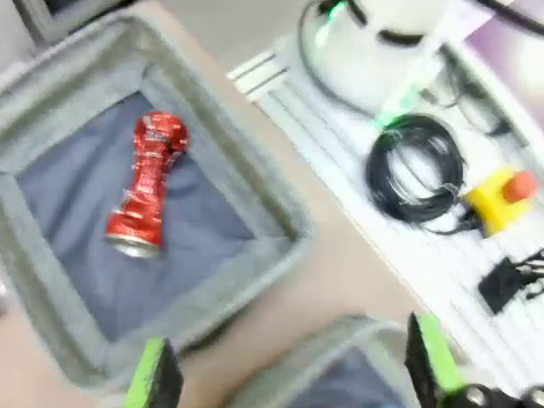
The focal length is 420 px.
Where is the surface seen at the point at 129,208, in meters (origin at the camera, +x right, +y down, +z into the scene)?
(-0.118, 0.003, 0.334)

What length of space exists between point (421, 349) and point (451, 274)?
479 millimetres

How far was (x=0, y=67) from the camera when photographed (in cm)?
119.8

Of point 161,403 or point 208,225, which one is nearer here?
point 161,403

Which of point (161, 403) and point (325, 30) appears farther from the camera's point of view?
point (325, 30)

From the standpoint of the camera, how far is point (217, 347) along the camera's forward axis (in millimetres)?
355

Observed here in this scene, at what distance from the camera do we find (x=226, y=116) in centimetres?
34.7

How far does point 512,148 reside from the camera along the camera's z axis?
616 millimetres

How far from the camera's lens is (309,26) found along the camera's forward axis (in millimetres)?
625

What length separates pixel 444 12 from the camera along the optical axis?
42.7 centimetres

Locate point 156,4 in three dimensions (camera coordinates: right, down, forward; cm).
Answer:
(-14.6, -25.4, 47.7)

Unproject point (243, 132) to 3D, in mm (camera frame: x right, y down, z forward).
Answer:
(-24, -58, 339)

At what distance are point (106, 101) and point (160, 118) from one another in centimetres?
8.8

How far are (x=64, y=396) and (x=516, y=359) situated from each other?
0.587 meters

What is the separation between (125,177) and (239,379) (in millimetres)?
217

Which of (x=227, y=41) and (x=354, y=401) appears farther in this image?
(x=227, y=41)

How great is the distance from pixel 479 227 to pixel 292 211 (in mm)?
373

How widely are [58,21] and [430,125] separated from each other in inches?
51.16

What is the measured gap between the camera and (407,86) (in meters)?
0.543

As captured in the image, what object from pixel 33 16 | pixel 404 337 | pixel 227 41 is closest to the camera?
pixel 404 337

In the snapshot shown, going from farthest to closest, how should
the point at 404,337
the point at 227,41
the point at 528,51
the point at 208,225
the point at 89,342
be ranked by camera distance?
the point at 227,41 → the point at 528,51 → the point at 208,225 → the point at 89,342 → the point at 404,337

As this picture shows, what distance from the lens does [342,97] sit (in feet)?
1.912

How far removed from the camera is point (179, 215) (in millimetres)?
384
